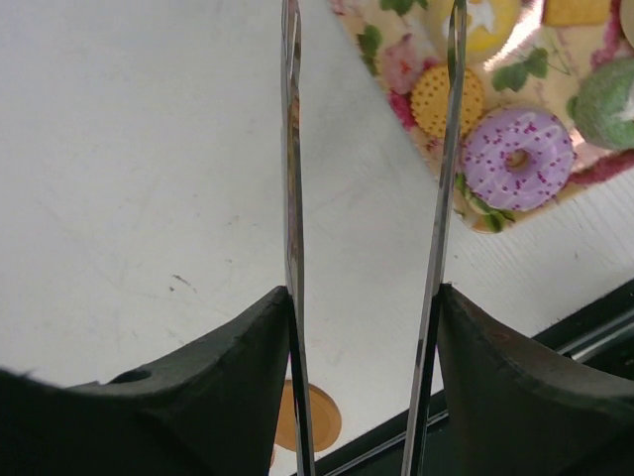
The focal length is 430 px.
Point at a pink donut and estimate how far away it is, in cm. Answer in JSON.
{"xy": [516, 129], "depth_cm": 25.8}
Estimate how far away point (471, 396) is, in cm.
9.9
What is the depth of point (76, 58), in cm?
33.0
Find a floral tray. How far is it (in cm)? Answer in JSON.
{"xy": [534, 73], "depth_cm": 27.3}
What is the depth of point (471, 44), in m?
0.247
